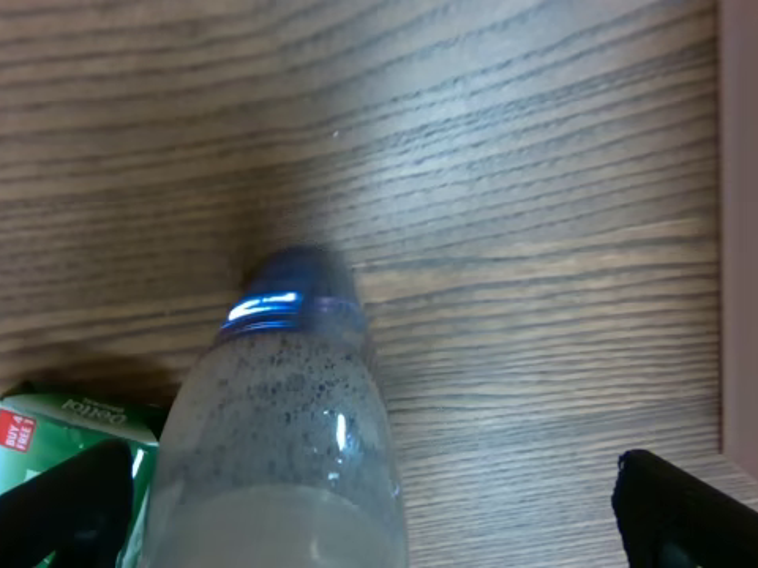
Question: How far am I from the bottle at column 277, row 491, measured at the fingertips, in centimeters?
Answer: 1.9

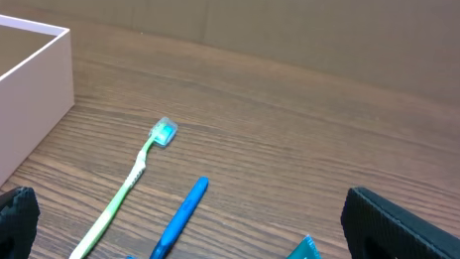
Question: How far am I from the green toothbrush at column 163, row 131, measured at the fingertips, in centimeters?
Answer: 28.4

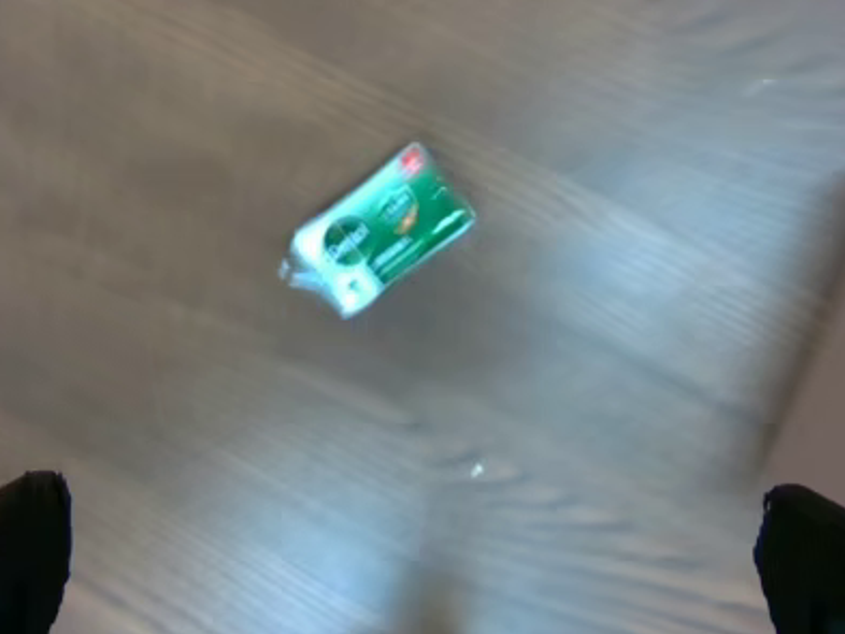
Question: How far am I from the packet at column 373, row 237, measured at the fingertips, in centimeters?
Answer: 29.0

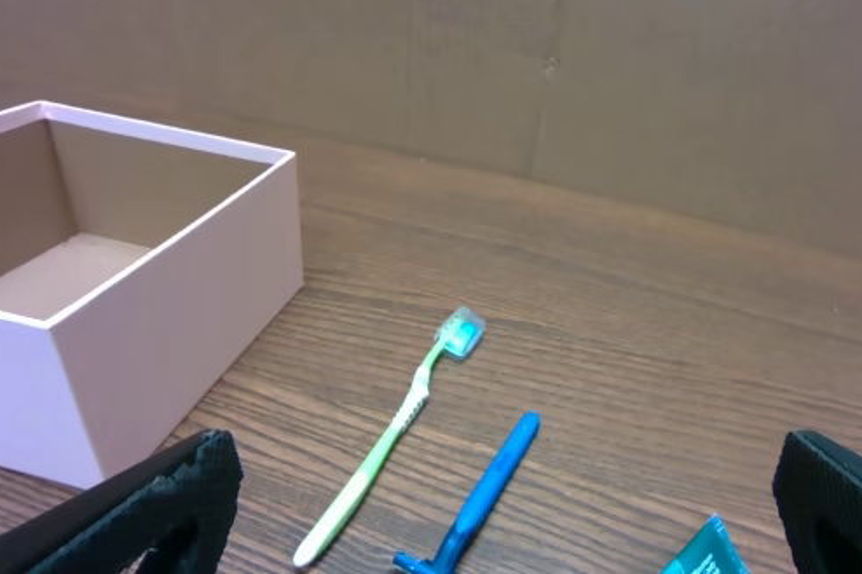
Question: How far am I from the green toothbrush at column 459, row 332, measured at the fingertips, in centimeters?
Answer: 28.3

